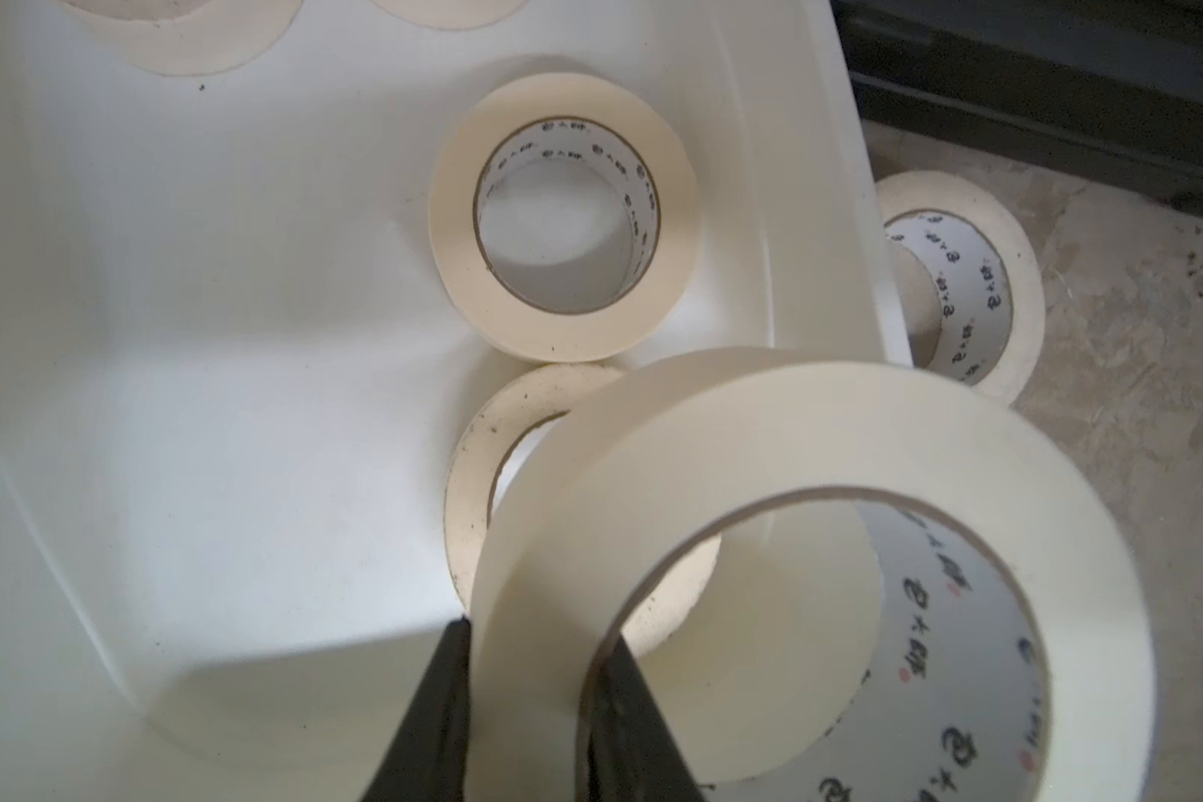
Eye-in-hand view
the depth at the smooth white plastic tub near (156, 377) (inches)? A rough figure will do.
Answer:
approx. 9 inches
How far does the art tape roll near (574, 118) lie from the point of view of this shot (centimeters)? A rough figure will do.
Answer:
approx. 22 centimeters
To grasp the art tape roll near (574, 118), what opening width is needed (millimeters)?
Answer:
approx. 115 millimeters
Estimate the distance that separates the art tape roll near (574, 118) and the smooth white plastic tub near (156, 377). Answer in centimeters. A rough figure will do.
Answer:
approx. 21 centimeters
